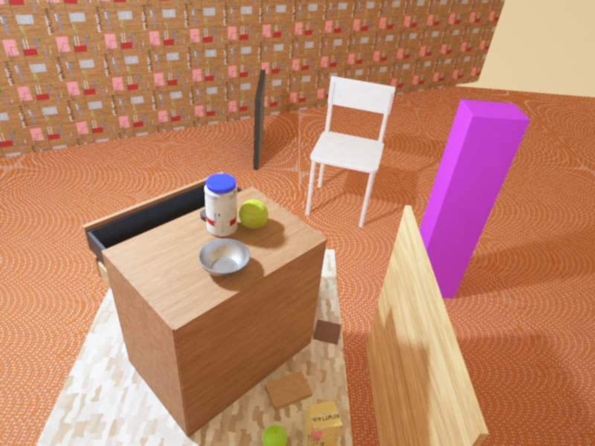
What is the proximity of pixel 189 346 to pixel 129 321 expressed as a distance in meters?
0.27

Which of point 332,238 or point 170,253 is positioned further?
point 332,238

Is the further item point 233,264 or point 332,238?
point 332,238

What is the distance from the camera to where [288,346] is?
136.2 centimetres

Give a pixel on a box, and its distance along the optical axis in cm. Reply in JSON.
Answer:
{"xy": [323, 424], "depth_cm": 113.1}

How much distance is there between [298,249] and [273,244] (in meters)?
0.07

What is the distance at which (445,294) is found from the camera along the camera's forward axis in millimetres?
2564

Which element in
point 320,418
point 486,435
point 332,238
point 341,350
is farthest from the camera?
point 332,238

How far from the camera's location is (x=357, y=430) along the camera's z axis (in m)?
1.91

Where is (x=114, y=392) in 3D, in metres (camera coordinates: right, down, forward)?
(-0.524, 0.487, 1.276)

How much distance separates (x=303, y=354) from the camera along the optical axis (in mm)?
1431

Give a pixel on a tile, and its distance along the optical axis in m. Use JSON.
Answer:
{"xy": [327, 331], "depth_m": 1.506}

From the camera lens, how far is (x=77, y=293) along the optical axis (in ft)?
7.84

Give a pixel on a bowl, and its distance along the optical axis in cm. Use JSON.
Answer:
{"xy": [224, 257], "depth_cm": 110.0}

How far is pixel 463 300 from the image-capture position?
258.2cm

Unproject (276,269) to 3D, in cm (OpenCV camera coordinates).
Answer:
(-5.2, 11.4, 108.8)

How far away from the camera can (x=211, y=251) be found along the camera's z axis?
3.576 ft

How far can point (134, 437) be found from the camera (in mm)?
1181

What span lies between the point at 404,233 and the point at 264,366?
0.75m

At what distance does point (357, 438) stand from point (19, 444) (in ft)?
4.45
